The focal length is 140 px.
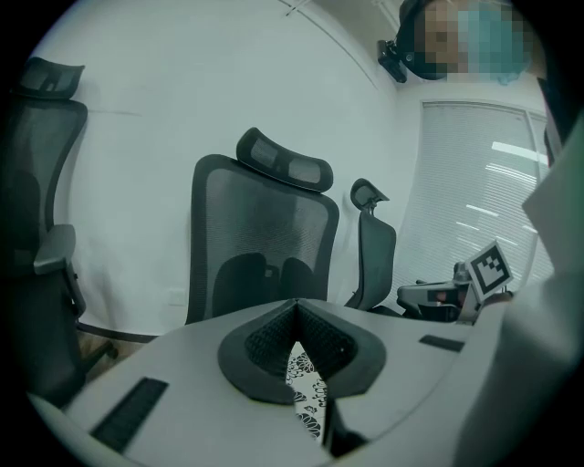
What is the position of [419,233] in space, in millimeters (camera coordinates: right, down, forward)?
(959, 9, 842)

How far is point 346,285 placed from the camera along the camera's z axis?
45.35 inches

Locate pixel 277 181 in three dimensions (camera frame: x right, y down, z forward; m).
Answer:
(-0.051, -0.165, 0.431)

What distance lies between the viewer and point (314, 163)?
19.50 inches

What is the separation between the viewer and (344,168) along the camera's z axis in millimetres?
775

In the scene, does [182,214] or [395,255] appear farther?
[395,255]

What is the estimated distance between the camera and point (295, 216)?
0.445 m

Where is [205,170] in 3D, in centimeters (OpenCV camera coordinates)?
(-23.4, -16.7, 31.3)

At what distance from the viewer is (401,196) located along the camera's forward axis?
95.7 centimetres

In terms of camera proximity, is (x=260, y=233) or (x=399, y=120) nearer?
(x=260, y=233)

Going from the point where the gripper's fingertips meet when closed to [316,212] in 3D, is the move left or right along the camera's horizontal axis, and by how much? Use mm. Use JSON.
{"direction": "right", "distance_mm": 74}

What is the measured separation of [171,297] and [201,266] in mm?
411

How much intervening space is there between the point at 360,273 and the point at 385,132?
1195 millimetres

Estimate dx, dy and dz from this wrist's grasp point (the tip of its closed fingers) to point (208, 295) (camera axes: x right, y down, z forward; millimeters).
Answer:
(-213, 99, 176)

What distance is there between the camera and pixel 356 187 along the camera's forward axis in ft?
2.500

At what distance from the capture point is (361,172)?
0.872 meters

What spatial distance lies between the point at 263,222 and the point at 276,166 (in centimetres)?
19.9

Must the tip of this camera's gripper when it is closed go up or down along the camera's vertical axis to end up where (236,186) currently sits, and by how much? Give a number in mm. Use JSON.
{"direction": "up", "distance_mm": 182}

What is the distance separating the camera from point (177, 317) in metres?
0.480

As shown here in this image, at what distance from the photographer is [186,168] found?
1.235 feet

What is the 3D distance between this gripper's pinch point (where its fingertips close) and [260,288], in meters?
0.287

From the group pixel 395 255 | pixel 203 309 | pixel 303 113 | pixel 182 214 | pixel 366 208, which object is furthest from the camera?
pixel 395 255

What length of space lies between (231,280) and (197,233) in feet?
0.463

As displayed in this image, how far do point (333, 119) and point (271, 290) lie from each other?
87.8 cm

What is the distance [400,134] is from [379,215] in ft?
2.721

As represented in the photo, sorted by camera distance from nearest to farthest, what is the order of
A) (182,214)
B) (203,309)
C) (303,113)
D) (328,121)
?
1. (203,309)
2. (182,214)
3. (303,113)
4. (328,121)
